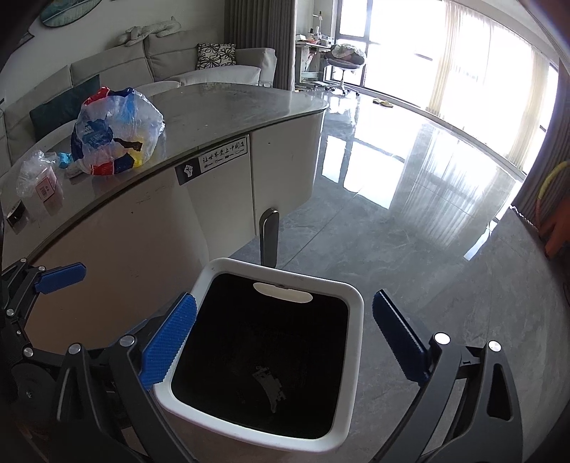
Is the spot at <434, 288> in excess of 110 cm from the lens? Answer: no
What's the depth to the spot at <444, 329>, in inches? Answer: The camera is separated from the spot at <444, 329> by 18.6 in.
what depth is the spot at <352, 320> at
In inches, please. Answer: The z-distance from the camera to the spot at <352, 320> is 9.1 in.
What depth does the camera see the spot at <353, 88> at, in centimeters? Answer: The distance from the camera to the spot at <353, 88> is 296.2 cm.
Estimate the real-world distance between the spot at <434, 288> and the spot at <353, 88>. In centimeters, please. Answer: distance from the spot at <434, 288> to the spot at <353, 88> is roughly 361.0 cm
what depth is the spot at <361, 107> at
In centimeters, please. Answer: Along the camera's viewing axis, the spot at <361, 107> is 214.7 cm out.
